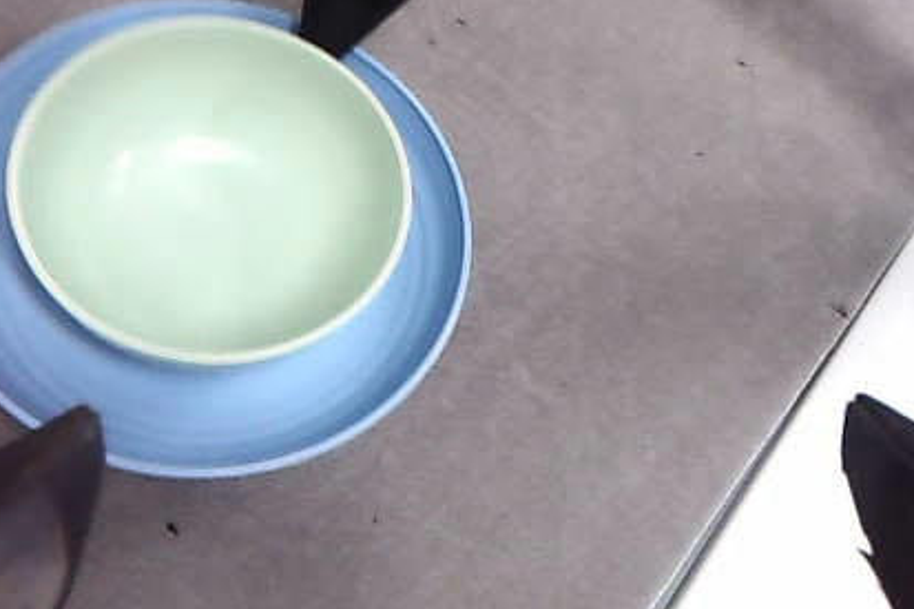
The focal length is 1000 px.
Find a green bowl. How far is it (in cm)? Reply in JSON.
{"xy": [211, 176], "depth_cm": 43.2}
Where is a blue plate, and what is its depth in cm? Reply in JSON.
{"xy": [178, 419], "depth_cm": 37.6}
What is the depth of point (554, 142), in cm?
51.6
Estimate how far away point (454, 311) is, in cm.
41.8
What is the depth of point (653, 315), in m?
0.468
